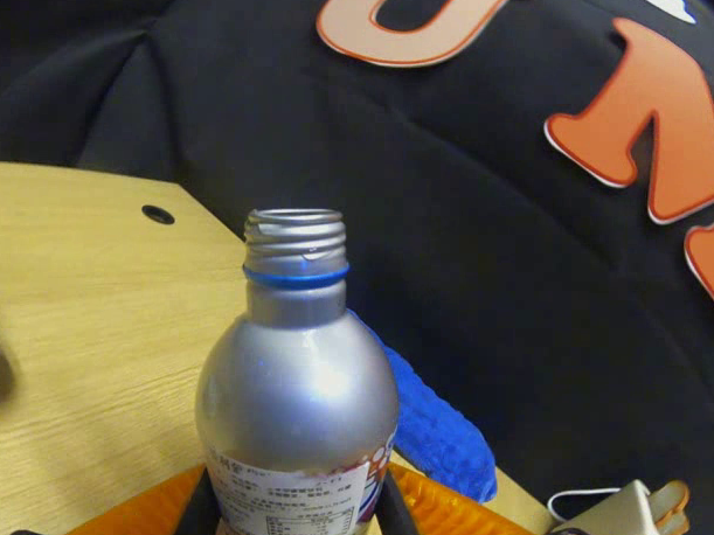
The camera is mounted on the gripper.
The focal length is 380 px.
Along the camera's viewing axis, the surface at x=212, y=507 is 9.8 cm out.
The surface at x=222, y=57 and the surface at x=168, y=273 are 39.2 cm apart.
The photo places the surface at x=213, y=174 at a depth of 51.4 cm.
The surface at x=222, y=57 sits 45.8 cm from the camera.
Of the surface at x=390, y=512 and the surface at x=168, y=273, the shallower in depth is the surface at x=390, y=512.
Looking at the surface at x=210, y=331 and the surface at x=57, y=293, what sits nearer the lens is the surface at x=57, y=293.
